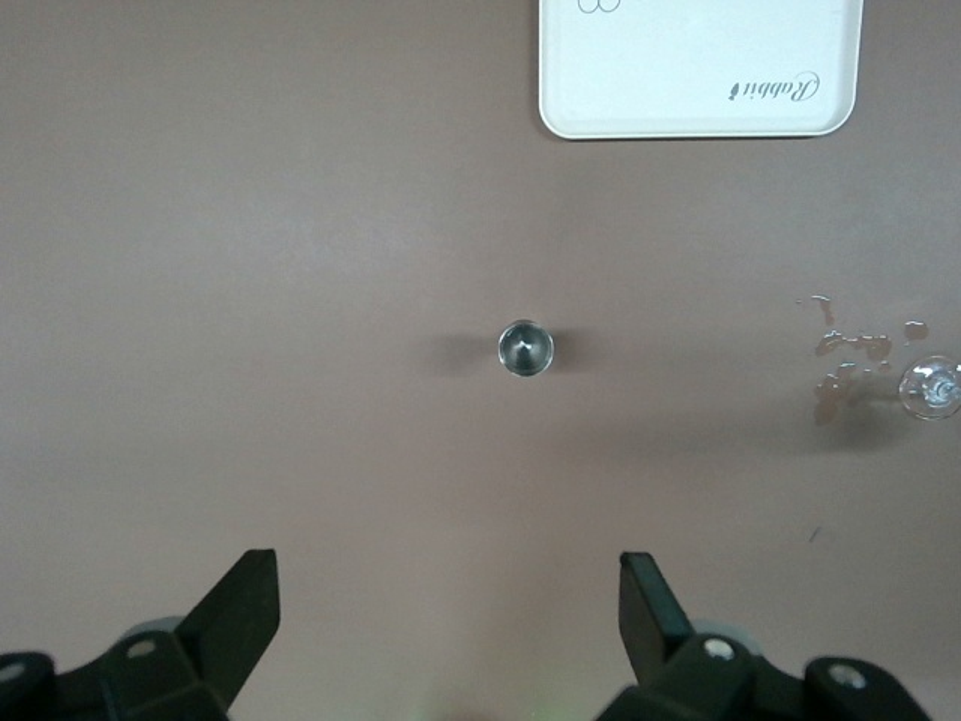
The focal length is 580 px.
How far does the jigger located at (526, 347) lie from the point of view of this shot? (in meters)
0.601 m
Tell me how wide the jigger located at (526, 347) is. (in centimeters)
5.6 cm
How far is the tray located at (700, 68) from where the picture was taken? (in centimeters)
57.0 cm
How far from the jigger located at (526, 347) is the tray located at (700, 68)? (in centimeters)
32.5 cm
